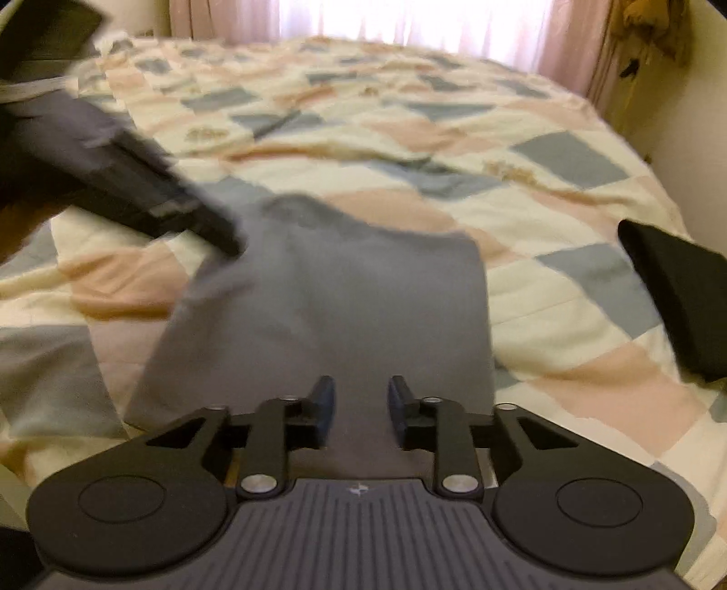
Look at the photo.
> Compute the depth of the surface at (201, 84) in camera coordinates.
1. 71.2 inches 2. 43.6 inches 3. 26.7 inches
3.
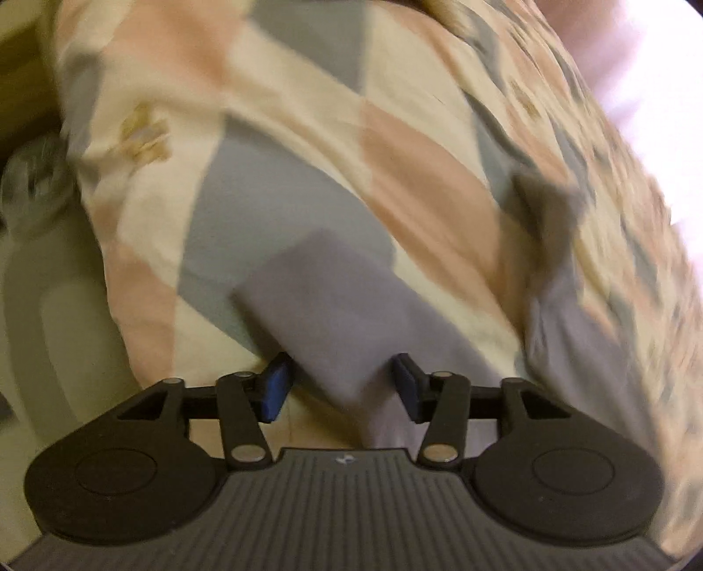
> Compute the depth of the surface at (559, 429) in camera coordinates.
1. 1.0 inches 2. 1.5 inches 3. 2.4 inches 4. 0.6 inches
3.
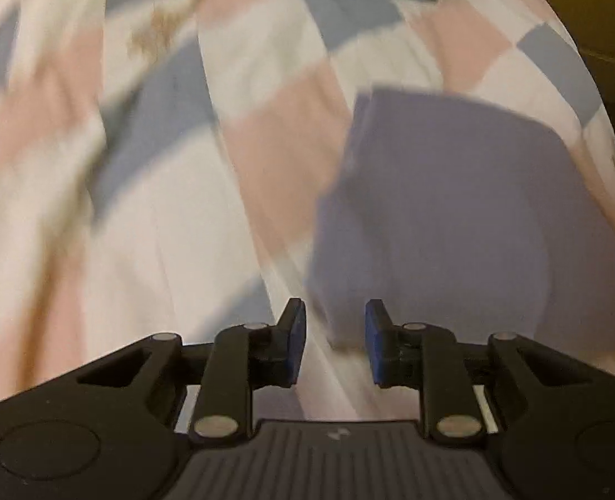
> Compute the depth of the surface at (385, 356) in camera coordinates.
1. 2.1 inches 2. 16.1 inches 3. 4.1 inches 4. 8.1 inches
3.
